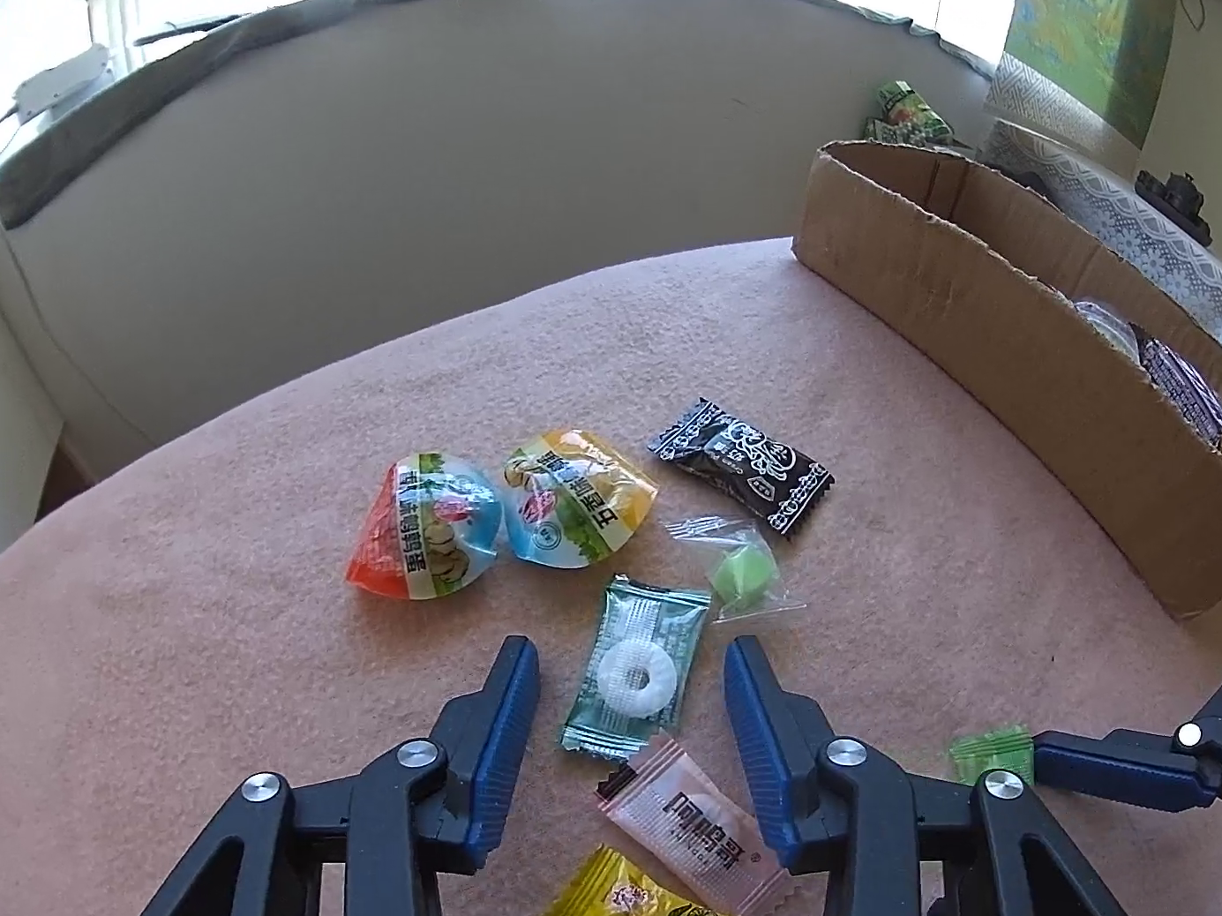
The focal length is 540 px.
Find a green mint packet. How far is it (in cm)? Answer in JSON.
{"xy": [639, 675], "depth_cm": 11.5}
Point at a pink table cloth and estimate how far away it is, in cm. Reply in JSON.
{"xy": [202, 631], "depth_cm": 12.0}
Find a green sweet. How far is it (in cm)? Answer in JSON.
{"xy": [740, 578], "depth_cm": 12.7}
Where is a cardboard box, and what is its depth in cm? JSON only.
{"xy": [1023, 349], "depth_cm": 15.3}
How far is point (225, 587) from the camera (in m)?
0.129
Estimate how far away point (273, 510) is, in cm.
14.7
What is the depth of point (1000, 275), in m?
0.145
